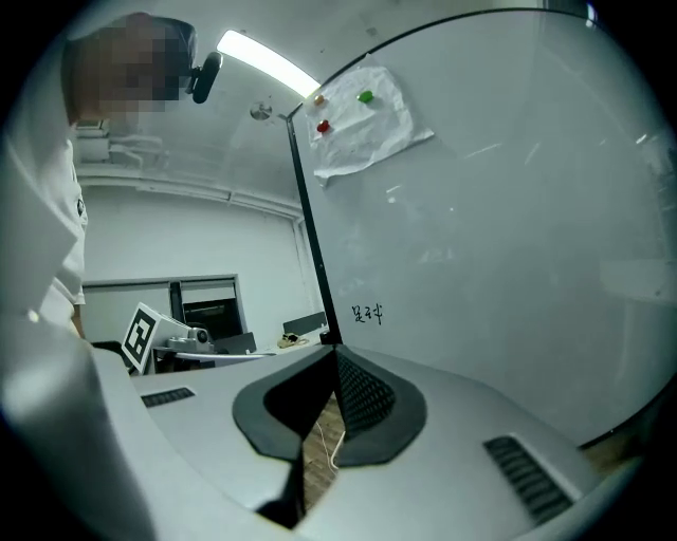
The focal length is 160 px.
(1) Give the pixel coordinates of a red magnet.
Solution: (x=324, y=127)
